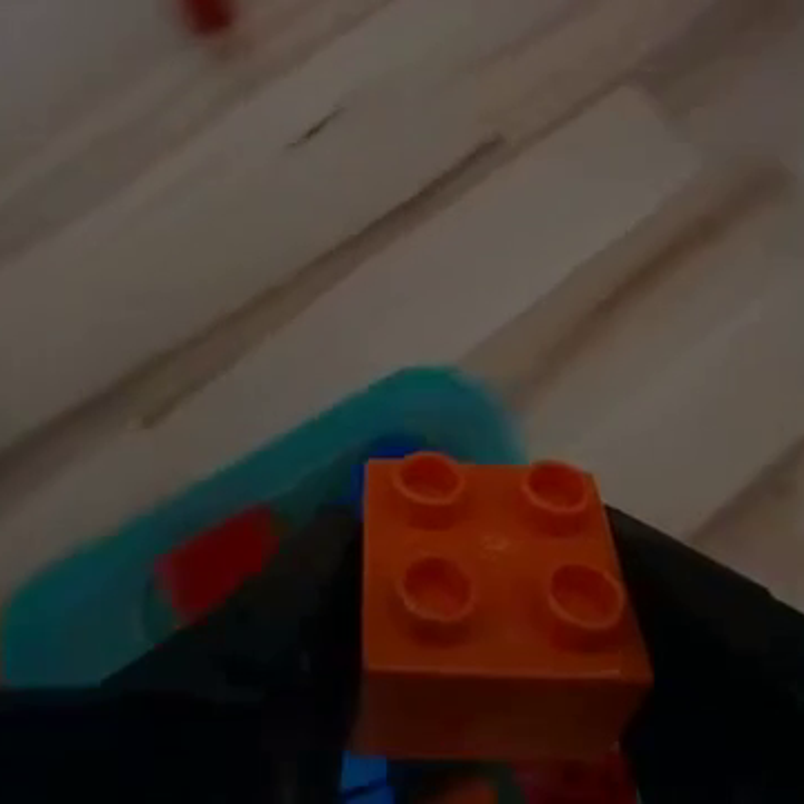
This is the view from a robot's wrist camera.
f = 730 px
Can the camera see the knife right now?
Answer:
No
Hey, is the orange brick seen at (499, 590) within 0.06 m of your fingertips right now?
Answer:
Yes
